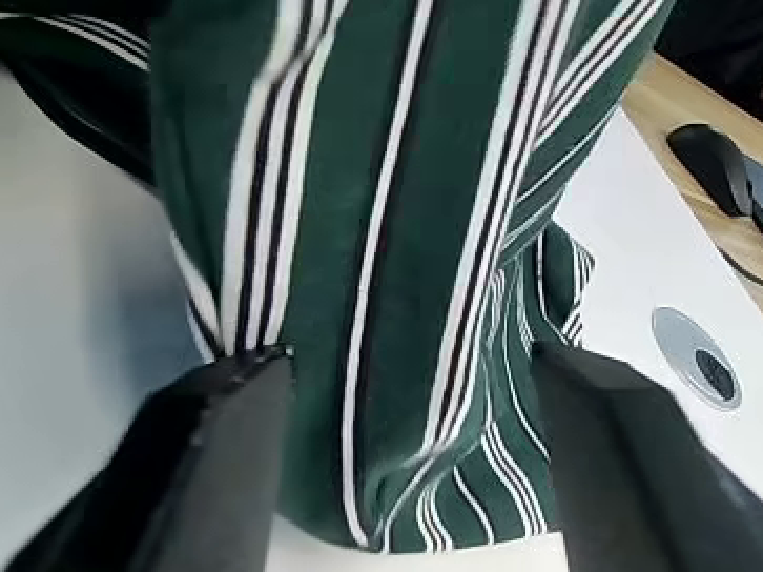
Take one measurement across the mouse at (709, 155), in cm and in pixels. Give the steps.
Actual size ≈ 8.6 cm
Edges: (685, 126), (751, 205)
Size in the image = √((751 − 685)² + (205 − 126)²) = 103 px
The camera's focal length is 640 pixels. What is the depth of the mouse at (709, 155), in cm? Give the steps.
Depth = focal length × actual size / size in the image = 640 × 8.6 / 103 = 53.4 cm
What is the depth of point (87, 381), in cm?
13.9
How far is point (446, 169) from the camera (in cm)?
10.2
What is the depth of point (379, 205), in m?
0.10
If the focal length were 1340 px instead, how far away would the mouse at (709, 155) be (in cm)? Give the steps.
Depth = focal length × actual size / size in the image = 1340 × 8.6 / 103 = 111.9 cm
